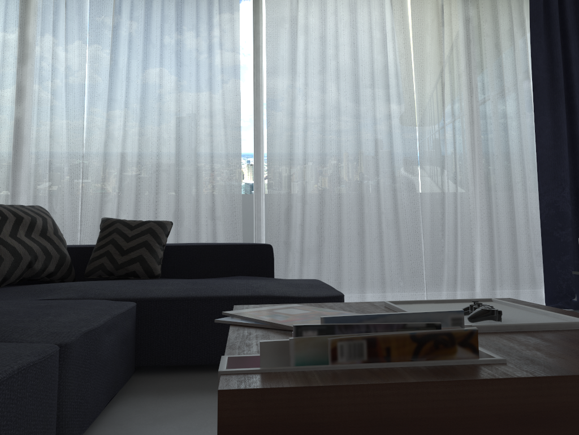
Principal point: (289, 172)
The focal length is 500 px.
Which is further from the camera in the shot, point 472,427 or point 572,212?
point 572,212

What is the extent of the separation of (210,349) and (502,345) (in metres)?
1.41

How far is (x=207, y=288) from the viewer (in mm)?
2161

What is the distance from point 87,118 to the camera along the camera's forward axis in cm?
355

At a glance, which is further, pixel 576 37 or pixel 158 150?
pixel 576 37

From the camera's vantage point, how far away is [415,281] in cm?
355

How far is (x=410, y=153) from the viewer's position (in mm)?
3671

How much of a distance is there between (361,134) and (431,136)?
55 cm

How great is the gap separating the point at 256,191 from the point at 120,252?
48.6 inches

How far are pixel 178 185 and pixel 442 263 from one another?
76.5 inches

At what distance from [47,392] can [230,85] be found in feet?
9.42

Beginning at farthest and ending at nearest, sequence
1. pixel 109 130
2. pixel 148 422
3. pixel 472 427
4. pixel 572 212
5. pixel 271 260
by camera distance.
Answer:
pixel 572 212, pixel 109 130, pixel 271 260, pixel 148 422, pixel 472 427

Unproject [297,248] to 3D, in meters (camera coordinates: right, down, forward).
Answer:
(0.06, 0.53, 3.52)

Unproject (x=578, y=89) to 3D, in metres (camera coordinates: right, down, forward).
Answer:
(2.20, -0.63, 3.81)

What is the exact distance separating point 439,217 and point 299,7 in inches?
73.9

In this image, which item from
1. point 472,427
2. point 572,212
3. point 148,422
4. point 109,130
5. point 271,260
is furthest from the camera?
point 572,212

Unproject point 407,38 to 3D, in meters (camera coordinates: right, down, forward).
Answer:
(0.90, -1.02, 3.78)

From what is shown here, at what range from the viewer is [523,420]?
623 millimetres

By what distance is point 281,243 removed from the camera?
350 cm

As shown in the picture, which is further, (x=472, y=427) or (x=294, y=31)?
(x=294, y=31)

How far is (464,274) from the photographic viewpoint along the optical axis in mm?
3603

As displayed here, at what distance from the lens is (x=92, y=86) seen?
3.58 metres

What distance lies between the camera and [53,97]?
3.50 meters
